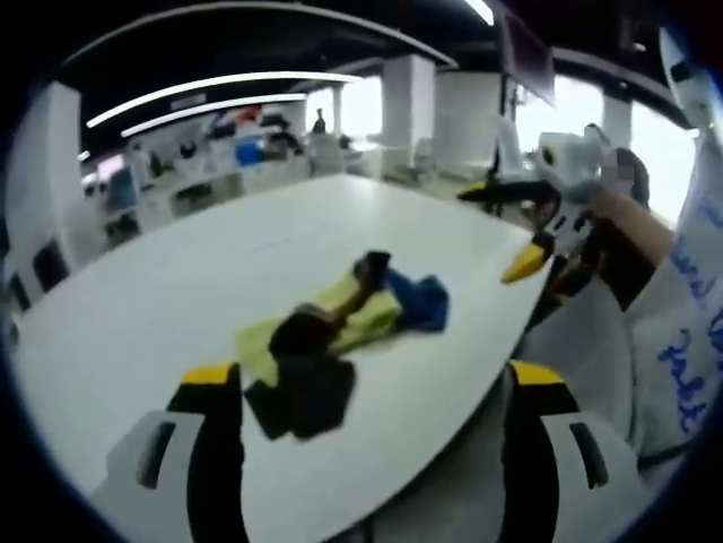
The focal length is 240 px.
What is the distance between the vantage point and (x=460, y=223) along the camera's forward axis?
72.4cm

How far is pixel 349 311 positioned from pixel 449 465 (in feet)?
0.810

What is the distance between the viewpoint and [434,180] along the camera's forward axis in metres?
4.126

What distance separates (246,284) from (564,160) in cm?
55.0

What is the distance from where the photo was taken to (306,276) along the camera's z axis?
1.556 ft

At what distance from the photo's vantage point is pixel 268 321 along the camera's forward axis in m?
0.358

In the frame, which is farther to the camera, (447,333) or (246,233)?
(246,233)

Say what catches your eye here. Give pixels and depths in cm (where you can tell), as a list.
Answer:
- crumpled garment [339, 328]: 32.4 cm
- white table [170, 283]: 43.3 cm
- sleeve [689, 341]

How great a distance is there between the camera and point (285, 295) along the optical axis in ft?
1.381

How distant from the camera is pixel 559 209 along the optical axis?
20.0 cm

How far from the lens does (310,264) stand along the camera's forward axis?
0.513 m

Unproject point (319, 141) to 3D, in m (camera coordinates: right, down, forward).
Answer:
(-0.575, -1.373, 2.402)

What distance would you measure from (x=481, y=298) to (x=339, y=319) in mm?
266

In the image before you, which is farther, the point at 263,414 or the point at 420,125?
the point at 420,125

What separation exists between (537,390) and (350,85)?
20.968ft

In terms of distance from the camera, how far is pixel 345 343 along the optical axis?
0.315 meters

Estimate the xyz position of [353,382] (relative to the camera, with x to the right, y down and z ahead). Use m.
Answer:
(-0.022, 0.147, 0.276)

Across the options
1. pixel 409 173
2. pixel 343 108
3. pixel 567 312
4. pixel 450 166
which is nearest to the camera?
pixel 567 312
